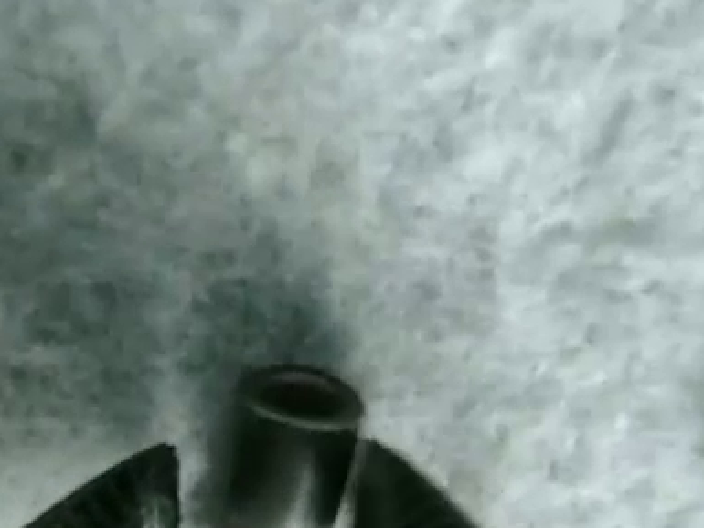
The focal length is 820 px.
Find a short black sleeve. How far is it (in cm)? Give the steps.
Position in the image: (282, 485)
Endpoints: (227, 485), (341, 505)
Size in the image = √((341 - 227)² + (505 - 485)²) = 116 px
Real size ≈ 1.6 cm
Depth = focal length × real size / size in the image = 820 × 1.6 / 116 = 11.3 cm
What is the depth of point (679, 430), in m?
0.124
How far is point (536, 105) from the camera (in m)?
0.111
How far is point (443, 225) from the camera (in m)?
0.117
